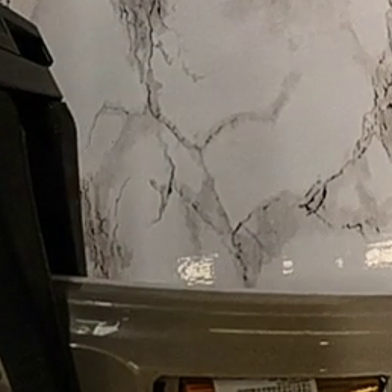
> Tell me the distance from the viewpoint to point (183, 77).
About 23.8 cm.
> Tell me the distance from the viewpoint to the remote control at (309, 324).
About 9.8 cm.
> Tell me the distance from the viewpoint to point (95, 91).
About 26.5 cm.
> Tell me the distance from the viewpoint to point (274, 340).
About 9.7 cm.
> Tell me the distance from the viewpoint to point (285, 28).
About 21.4 cm.
> Tell me the distance from the viewpoint to point (264, 84).
About 21.7 cm.
